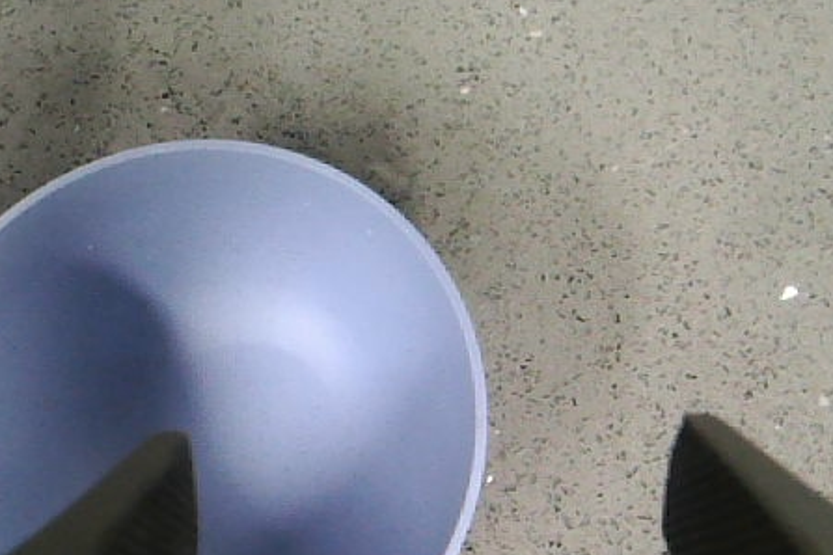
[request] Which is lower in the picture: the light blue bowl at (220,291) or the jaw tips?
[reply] The jaw tips
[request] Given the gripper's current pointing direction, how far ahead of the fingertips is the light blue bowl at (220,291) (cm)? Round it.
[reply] About 16 centimetres
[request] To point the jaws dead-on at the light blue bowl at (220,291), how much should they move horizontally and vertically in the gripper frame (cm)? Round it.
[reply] Left 7 centimetres; down 4 centimetres
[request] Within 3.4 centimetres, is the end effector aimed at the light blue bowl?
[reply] No
